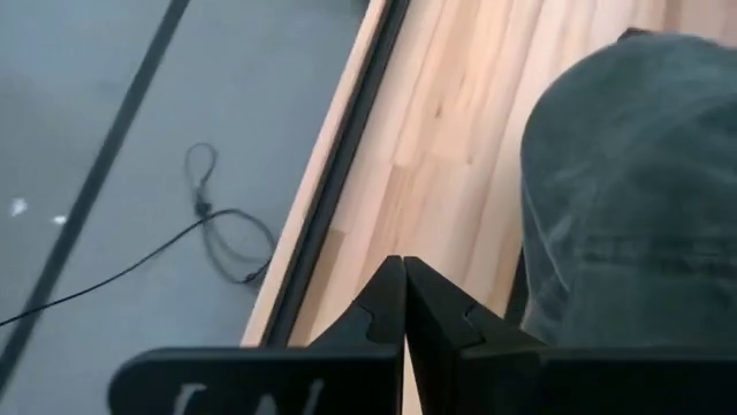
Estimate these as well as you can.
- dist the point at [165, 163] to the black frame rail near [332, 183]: 3.9 feet
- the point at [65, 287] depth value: 4.1 feet
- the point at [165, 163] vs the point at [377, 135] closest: the point at [377, 135]
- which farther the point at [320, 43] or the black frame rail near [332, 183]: the point at [320, 43]
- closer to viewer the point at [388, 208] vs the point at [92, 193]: the point at [388, 208]
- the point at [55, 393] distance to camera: 3.9 feet
